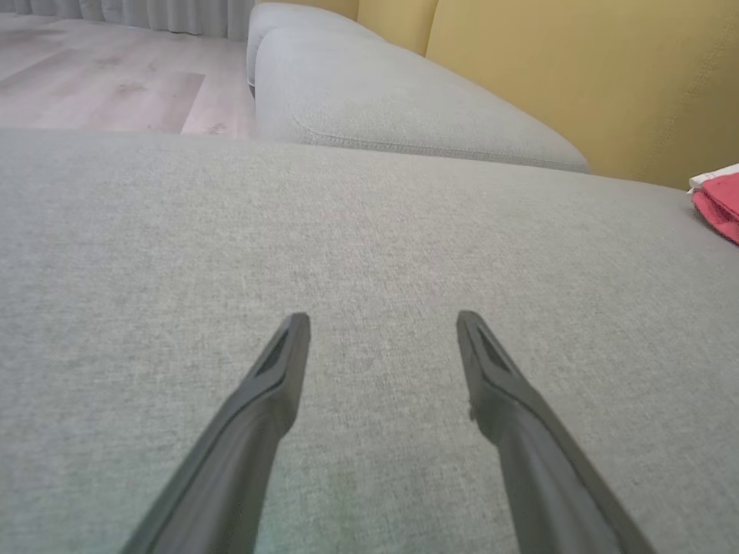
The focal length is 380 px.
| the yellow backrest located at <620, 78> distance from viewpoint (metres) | 0.67 |
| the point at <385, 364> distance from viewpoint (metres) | 0.15 |
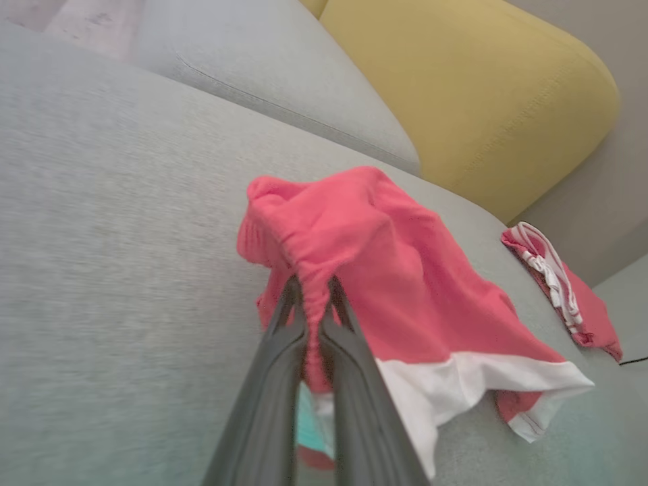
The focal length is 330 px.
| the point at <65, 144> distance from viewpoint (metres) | 0.17 |
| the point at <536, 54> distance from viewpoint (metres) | 0.65 |
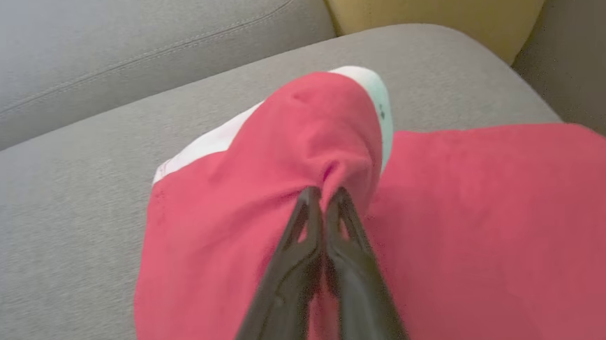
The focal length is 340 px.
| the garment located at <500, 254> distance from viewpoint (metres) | 0.17 |
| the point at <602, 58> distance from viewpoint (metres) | 0.45 |
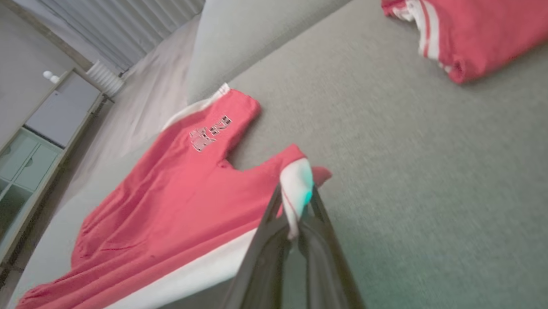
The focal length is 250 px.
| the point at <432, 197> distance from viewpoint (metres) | 0.17 |
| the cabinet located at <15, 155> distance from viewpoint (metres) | 1.86 |
